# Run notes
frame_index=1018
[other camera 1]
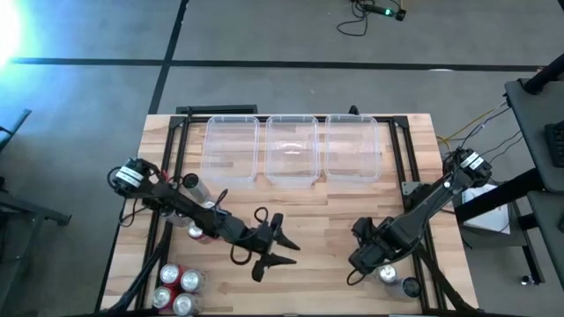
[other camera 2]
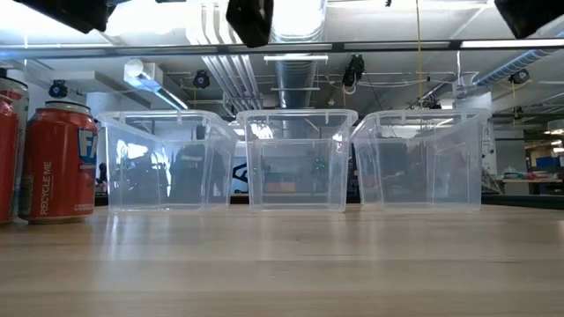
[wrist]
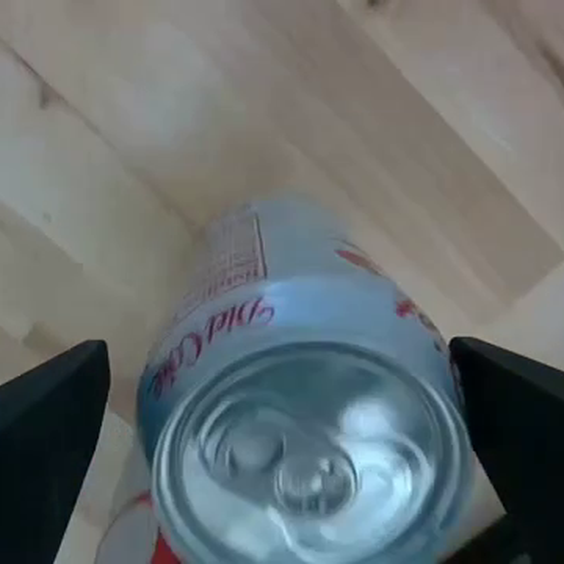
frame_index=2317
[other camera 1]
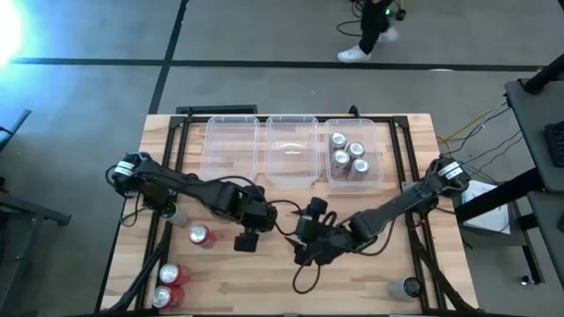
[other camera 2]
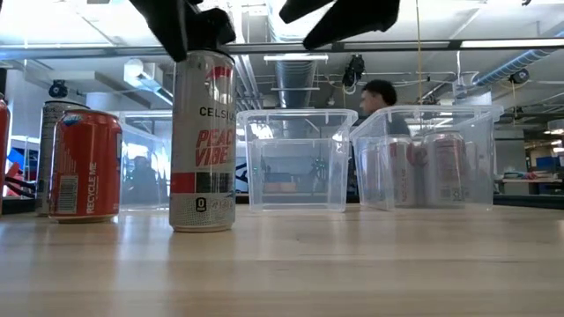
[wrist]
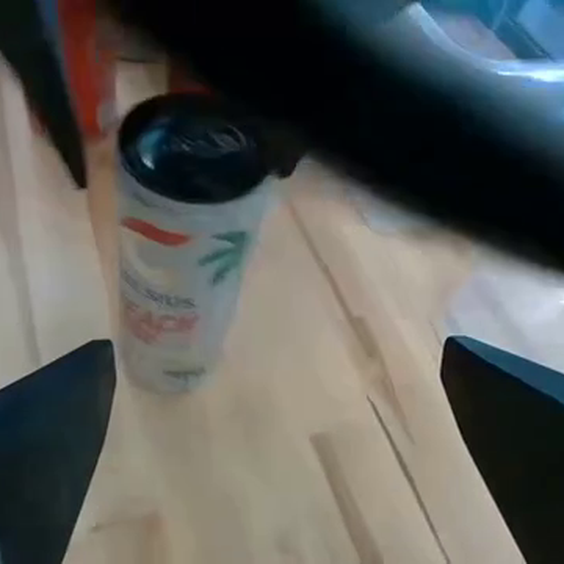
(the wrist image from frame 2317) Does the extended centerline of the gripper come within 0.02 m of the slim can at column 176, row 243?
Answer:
No
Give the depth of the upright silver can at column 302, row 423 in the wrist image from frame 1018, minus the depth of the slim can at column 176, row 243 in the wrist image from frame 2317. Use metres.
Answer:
-0.091 m
